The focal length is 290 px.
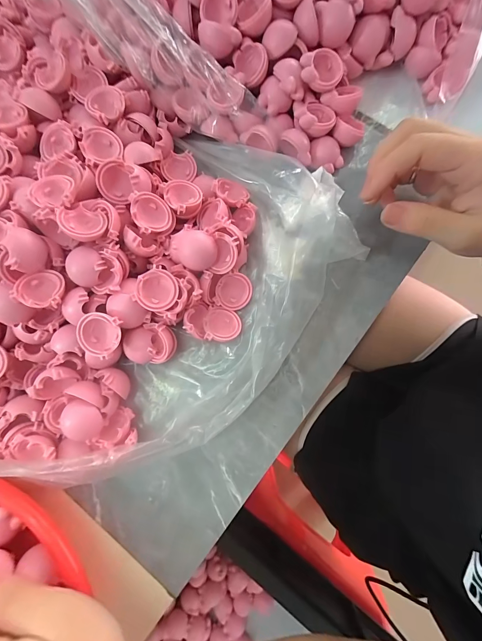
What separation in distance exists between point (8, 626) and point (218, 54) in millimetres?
396

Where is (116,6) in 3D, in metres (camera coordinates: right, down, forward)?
(-0.091, -0.230, 0.207)

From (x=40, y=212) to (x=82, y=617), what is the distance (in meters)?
0.24

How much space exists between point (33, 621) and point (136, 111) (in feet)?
1.11

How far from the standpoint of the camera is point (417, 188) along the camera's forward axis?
23.5cm

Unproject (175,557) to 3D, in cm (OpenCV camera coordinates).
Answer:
(-4.8, 17.4, 21.5)

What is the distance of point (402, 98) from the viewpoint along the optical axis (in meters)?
0.27

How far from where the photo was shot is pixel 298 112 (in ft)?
0.77

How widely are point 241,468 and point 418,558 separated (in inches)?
10.41

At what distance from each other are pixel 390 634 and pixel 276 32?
74.2cm

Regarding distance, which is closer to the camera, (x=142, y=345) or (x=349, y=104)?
(x=142, y=345)

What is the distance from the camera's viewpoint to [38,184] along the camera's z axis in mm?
195

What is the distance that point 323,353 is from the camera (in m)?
0.23

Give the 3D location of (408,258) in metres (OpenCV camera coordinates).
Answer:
(0.139, -0.052, 0.243)

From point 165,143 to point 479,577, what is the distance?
0.35 metres

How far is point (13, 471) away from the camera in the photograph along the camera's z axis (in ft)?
0.63

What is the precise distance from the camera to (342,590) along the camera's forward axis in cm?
45.6

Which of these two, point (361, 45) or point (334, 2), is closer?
point (334, 2)

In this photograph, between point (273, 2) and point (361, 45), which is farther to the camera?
point (361, 45)

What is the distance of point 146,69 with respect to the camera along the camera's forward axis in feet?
0.72

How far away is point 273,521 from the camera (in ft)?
1.62
